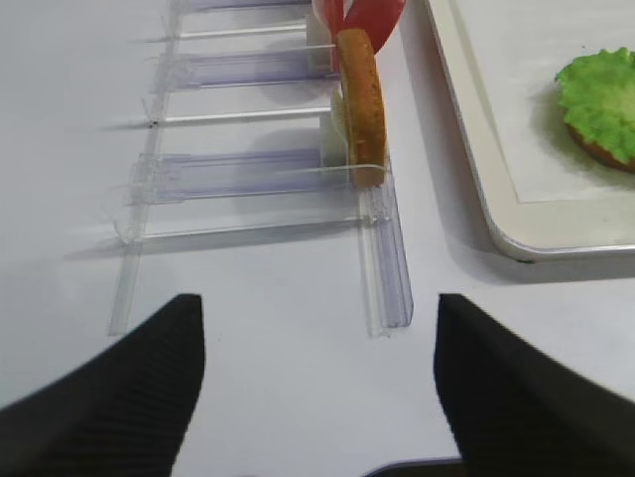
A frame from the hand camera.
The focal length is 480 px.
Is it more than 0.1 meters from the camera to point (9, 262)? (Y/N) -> Y
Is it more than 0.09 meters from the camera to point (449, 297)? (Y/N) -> Y
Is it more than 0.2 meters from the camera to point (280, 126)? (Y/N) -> Y
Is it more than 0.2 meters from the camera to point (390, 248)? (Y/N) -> Y
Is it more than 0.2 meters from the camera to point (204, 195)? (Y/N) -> Y
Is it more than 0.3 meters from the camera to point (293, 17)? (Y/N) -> Y
